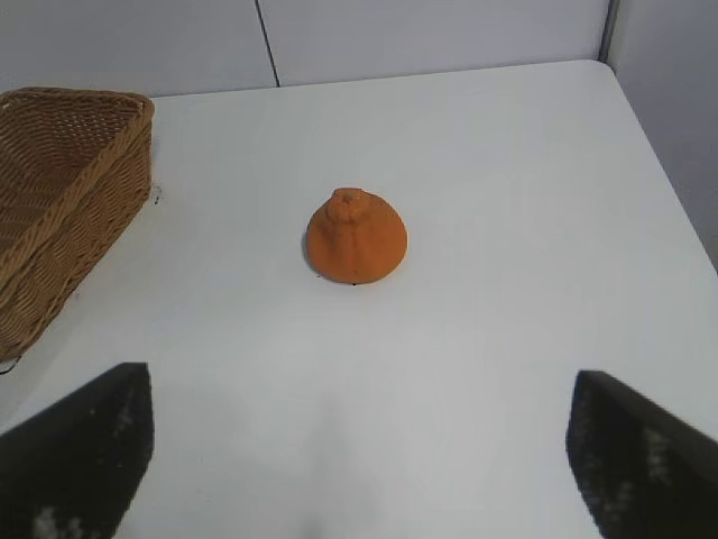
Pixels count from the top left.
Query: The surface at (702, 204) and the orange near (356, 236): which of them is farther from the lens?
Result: surface at (702, 204)
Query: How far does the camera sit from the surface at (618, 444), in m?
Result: 0.103
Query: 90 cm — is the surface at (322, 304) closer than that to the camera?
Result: yes
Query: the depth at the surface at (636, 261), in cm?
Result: 50.9
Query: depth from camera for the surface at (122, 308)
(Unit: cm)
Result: 52.3
